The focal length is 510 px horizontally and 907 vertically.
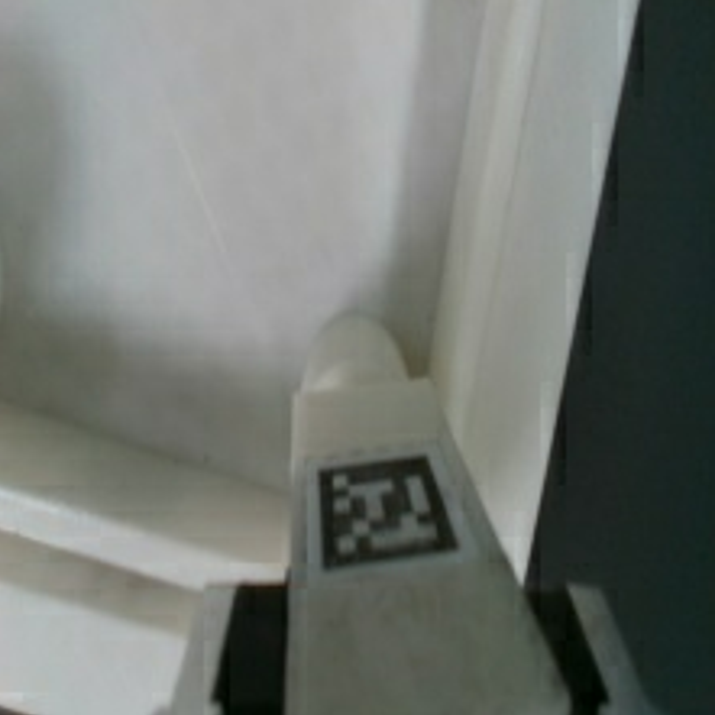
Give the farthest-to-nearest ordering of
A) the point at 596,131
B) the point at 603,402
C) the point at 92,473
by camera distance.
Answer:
the point at 603,402
the point at 92,473
the point at 596,131

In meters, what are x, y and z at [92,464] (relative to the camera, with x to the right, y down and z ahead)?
(-0.071, 0.016, 0.139)

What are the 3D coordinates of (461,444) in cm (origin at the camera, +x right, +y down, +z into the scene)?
(2.6, 1.2, 12.7)

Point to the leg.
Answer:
(386, 480)

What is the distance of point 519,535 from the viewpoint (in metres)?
0.131

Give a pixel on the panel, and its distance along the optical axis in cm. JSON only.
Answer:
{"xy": [192, 253], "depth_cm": 14.2}

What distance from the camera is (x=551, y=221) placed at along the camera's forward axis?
0.118 metres

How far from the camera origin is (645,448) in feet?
0.522

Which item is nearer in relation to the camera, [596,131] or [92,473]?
[596,131]

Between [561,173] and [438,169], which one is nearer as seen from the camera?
[561,173]

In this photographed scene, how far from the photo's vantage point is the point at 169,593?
0.133 metres

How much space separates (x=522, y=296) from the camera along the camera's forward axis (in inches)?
4.76

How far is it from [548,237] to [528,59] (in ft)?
0.076

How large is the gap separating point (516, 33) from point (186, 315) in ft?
0.312

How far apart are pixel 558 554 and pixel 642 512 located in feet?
0.091

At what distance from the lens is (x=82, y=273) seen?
14.1cm

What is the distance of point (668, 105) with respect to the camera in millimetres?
143

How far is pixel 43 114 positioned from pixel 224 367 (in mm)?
59

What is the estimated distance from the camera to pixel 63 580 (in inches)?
5.09
